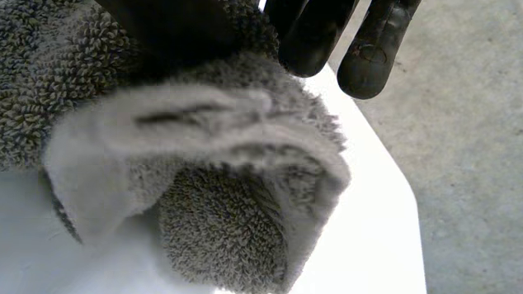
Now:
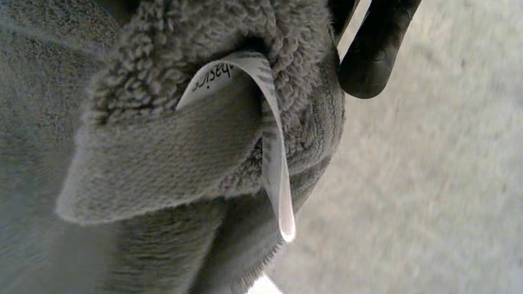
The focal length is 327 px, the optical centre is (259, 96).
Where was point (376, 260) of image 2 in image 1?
[479, 87]
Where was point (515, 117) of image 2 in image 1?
out of view
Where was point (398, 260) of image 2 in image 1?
[508, 91]
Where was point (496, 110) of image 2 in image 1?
out of view
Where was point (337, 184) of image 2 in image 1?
out of view
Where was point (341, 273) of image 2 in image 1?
[431, 96]
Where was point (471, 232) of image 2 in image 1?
out of view
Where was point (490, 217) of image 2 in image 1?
out of view
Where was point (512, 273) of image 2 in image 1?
out of view
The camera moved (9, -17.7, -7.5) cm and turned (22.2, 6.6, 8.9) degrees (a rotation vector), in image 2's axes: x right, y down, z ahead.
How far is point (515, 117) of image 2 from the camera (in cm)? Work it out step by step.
Match in image 1: out of view, so can't triangulate
Depth by eye ≈ 59.0 cm
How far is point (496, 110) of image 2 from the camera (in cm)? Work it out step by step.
Match in image 1: out of view, so can't triangulate
Depth by eye ≈ 59.9 cm
